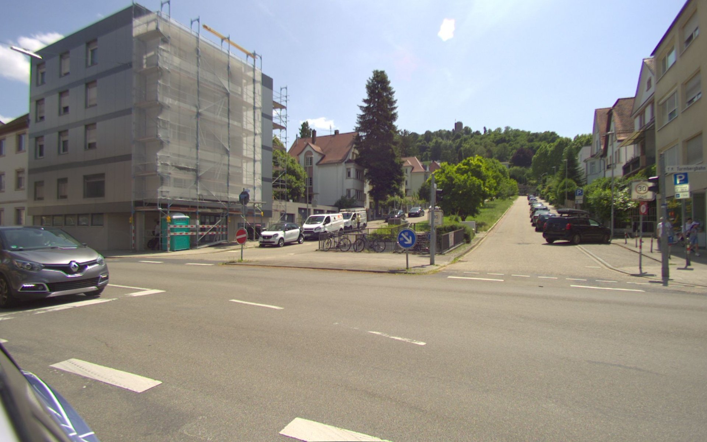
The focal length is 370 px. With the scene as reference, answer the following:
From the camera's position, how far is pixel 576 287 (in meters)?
8.64

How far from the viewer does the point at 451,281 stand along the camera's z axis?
31.6ft

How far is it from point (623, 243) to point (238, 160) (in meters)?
25.5

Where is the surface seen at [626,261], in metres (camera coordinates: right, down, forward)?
(10.89, 1.59, 14.36)

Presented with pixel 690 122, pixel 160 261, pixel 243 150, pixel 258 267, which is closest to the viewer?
pixel 258 267

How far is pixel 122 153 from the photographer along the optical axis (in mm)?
22710

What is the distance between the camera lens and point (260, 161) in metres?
28.6

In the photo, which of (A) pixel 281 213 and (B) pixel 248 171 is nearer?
(B) pixel 248 171

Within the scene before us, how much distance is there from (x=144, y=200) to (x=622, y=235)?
30.4 meters

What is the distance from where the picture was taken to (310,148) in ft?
180

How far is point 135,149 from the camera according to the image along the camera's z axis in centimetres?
2171

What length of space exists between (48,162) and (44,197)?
8.21 feet

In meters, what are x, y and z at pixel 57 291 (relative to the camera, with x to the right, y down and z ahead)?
(-6.00, 1.45, 7.59)

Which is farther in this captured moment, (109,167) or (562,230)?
(109,167)

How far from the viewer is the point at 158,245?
74.8 ft

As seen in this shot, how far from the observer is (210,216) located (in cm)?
2716

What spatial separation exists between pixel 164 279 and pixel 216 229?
575 inches

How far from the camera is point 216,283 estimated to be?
9821mm

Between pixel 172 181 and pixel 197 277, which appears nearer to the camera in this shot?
pixel 197 277

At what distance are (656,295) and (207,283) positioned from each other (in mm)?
10446

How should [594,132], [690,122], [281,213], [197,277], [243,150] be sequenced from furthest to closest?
[594,132]
[281,213]
[243,150]
[690,122]
[197,277]

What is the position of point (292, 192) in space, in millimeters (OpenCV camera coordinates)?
(-7440, -3621, 49538)

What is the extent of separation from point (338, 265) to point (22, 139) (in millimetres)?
33501
